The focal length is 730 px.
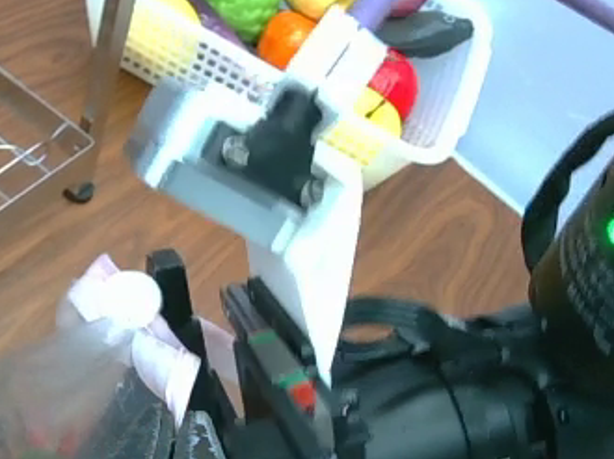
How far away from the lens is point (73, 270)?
50.9 centimetres

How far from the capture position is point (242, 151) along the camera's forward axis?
15.8 centimetres

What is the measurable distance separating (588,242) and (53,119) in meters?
0.404

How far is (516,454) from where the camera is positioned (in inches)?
7.80

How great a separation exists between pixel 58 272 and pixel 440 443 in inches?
14.95

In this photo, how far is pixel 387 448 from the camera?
188mm

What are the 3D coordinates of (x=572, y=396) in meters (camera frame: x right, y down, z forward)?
(0.070, 0.045, 0.200)

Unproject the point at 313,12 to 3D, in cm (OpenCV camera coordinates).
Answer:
(0.4, -20.0, 69.8)

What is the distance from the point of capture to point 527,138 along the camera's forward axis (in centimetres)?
79.2

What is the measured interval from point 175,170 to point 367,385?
0.274ft

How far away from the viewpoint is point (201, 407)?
237 mm

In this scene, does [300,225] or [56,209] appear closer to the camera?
[300,225]

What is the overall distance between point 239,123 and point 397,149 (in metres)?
0.421

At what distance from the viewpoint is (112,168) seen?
0.582 metres

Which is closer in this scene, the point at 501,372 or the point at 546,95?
the point at 501,372

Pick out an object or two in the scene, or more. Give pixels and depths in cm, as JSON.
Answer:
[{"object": "white slider", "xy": [114, 301], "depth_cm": 18.0}]

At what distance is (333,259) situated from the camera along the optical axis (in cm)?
17.1

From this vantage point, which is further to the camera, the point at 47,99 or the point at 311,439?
the point at 47,99
